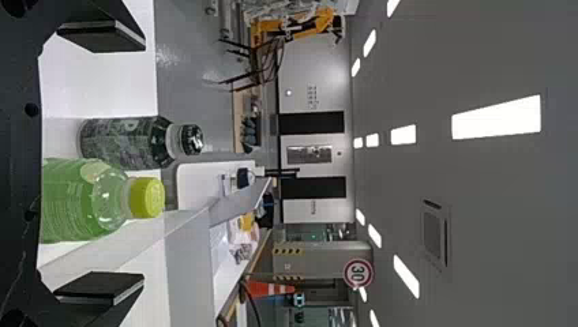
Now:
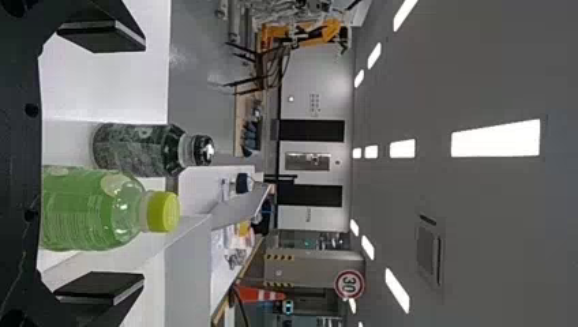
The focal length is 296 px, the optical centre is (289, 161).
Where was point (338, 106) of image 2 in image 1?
[336, 97]
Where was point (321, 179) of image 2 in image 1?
[323, 171]
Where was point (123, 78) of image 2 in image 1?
[107, 73]
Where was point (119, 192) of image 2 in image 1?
[100, 180]
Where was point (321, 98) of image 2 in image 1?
[318, 90]
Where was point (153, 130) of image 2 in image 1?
[139, 122]
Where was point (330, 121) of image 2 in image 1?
[329, 113]
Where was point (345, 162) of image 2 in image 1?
[347, 153]
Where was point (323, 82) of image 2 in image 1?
[320, 73]
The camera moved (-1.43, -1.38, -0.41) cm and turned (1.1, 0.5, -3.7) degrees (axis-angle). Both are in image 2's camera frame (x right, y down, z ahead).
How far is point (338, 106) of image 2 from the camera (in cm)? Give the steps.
Match in image 1: (336, 97)
Lens distortion: small
Without the rotation = (336, 97) rotated by (-1.1, -0.5, 3.7) degrees = (337, 106)
Disparity in x = 337 − 338 = -1 px, too small to triangulate
Estimated depth ≈ 762.9 cm
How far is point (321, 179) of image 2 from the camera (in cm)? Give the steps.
Match in image 1: (323, 171)
Lens distortion: small
Without the rotation = (323, 171) rotated by (-1.1, -0.5, 3.7) degrees = (320, 179)
Disparity in x = 320 − 321 = -1 px, too small to triangulate
Estimated depth ≈ 733.4 cm
